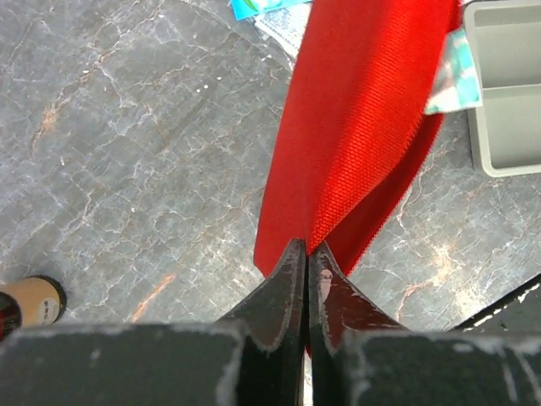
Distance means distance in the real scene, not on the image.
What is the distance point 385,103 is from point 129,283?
30.2 centimetres

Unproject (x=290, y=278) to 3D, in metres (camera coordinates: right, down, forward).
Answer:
(0.005, 0.019, 0.102)

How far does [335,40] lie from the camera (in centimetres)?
14.1

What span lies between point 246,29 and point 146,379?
0.364 meters

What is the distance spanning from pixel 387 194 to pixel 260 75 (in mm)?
249

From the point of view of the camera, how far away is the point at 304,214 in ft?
0.451

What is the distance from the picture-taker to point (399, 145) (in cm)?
12.8

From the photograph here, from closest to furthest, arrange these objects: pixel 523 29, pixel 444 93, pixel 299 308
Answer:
pixel 299 308
pixel 444 93
pixel 523 29

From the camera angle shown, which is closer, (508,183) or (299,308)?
(299,308)

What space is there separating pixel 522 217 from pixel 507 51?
0.489 ft

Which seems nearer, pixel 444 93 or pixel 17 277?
pixel 444 93

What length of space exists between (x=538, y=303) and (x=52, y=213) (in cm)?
42.9

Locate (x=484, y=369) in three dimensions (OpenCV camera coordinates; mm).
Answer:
(16, 13, 30)

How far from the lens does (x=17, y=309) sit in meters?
0.307

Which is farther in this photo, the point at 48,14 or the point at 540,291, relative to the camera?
the point at 48,14

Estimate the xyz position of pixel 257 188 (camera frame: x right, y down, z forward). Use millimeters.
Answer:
(-10, -13, 359)

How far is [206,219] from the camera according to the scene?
14.24 inches

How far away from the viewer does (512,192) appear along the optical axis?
1.141ft

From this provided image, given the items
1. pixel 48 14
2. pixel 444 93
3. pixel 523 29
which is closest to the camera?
pixel 444 93

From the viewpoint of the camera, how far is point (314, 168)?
0.447 ft

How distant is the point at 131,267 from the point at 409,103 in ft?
0.982

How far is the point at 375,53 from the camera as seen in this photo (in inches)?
4.79

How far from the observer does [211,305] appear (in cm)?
36.1
